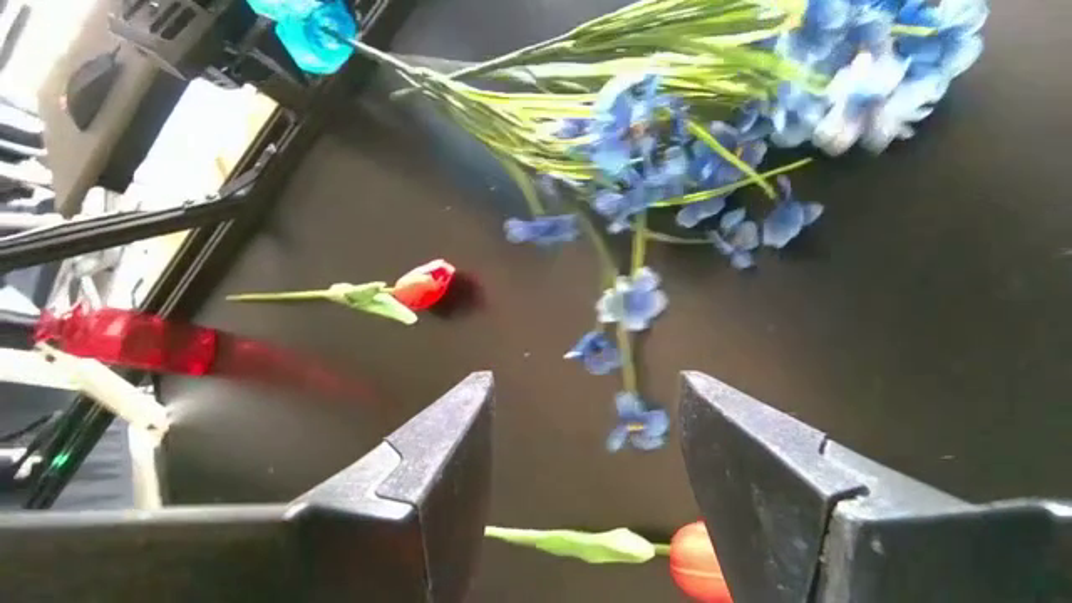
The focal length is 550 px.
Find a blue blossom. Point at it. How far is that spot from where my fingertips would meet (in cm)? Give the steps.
Where the fingertips would meet: pixel (599, 393), depth ≈ 10.9 cm
Blue blossom: pixel (642, 427), depth ≈ 29.1 cm
Ahead = object depth - fingertip depth = 29.1 - 10.9 = 18.2 cm
Right of the fingertips ≈ 4.1 cm
Down from the fingertips ≈ 4.9 cm
Distance = sqrt(ahead^2 + right^2 + down^2) = sqrt(18.2^2 + 4.1^2 + 4.9^2) = 19.3 cm
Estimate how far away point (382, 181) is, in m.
0.479
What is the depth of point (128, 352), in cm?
50.9
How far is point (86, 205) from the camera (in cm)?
80.1
